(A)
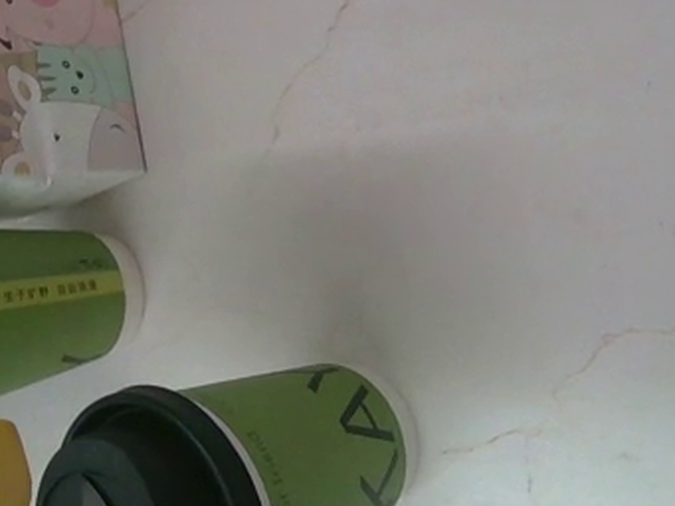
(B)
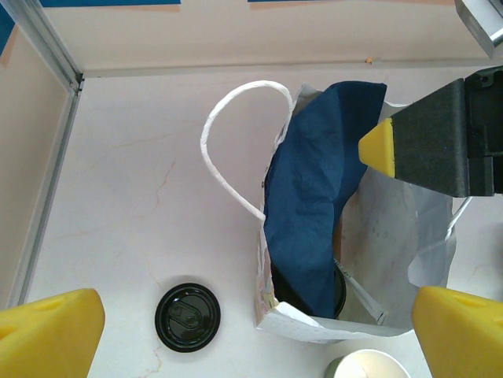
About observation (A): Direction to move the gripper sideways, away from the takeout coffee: right.
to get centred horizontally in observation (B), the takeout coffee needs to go left.
